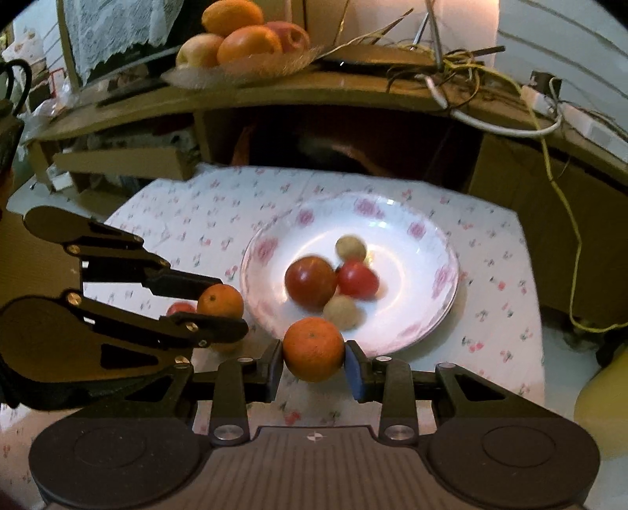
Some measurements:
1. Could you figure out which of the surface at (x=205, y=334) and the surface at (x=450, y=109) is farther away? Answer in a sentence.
The surface at (x=450, y=109) is farther.
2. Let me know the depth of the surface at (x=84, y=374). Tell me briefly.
2.7 in or so.
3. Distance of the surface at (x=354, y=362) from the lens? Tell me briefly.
4.4 in or so.
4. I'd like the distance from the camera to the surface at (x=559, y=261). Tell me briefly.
Looks like 12.3 in.
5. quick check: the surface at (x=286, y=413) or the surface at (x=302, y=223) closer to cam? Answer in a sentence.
The surface at (x=286, y=413) is in front.
